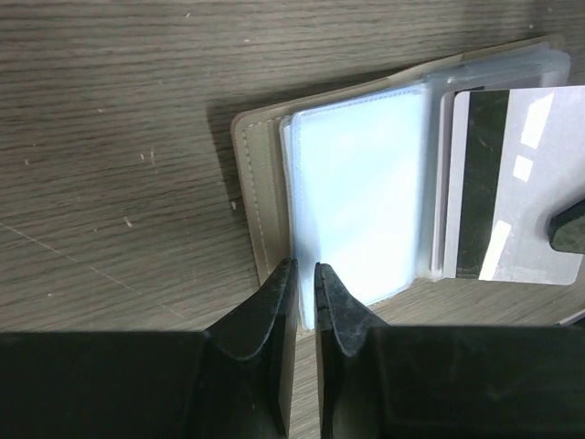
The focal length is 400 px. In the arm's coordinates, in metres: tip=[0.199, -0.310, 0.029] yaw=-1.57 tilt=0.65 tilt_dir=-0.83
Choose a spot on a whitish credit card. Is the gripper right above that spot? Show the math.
Whitish credit card: pixel (537, 165)
Where the gripper would land: (287, 252)
Error right in the picture ≈ 0.083 m
Error up in the picture ≈ 0.036 m
Picture right, in the arm's axes = (cos(yaw), sin(yaw)) = (cos(-1.57), sin(-1.57)) = (0.001, -1.000)
Picture up, in the arm's axes = (-sin(yaw), cos(yaw)) = (1.000, 0.001)
Move = error right × picture right + error up × picture up = 0.083 × (0.001, -1.000) + 0.036 × (1.000, 0.001) = (0.036, -0.083) m
New position = tip + move = (0.199, -0.310) + (0.036, -0.083) = (0.235, -0.393) m
Length of the move = √(0.036² + (-0.083)²) = 0.090 m
Lined up (within 0.02 m)? 0.090 ≥ 0.02, so no
